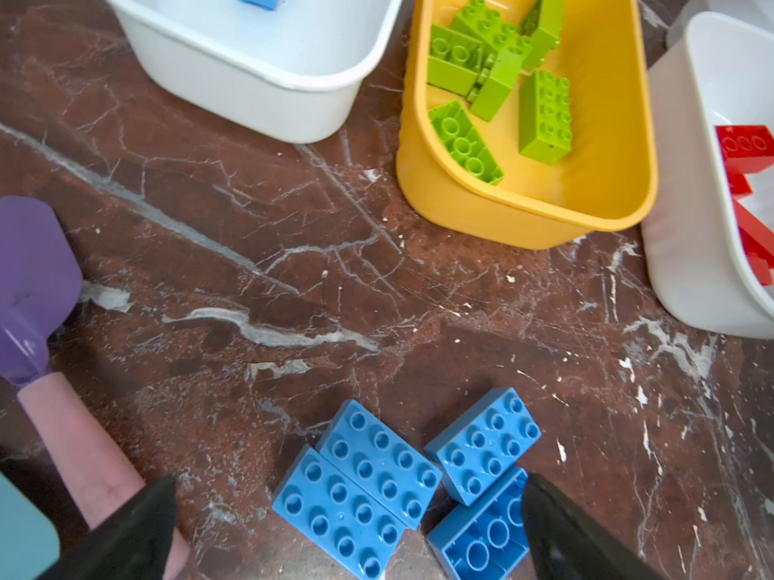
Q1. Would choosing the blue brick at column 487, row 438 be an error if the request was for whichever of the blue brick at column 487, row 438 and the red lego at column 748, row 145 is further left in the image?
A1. no

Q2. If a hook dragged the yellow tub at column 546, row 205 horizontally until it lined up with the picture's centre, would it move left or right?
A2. left

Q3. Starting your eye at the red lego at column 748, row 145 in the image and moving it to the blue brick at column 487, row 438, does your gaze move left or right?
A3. left

